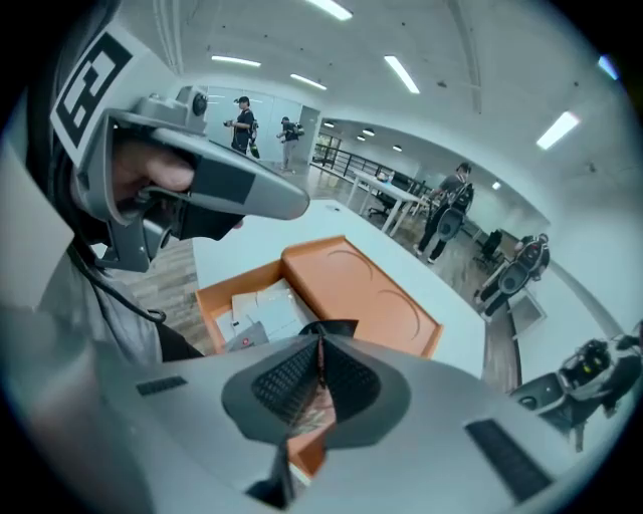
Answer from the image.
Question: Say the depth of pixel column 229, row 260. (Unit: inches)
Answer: 10.8 inches

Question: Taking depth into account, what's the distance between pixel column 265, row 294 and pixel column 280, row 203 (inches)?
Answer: 6.3 inches

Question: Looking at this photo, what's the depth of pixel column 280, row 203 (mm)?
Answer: 89 millimeters

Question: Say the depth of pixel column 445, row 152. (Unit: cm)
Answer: 286.8 centimeters

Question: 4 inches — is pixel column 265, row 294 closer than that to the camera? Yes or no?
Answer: no

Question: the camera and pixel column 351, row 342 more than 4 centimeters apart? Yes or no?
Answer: yes

